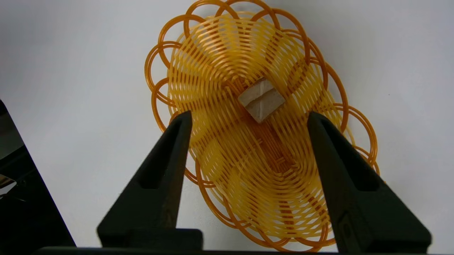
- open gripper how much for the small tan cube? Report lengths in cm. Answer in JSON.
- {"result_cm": 2.7}
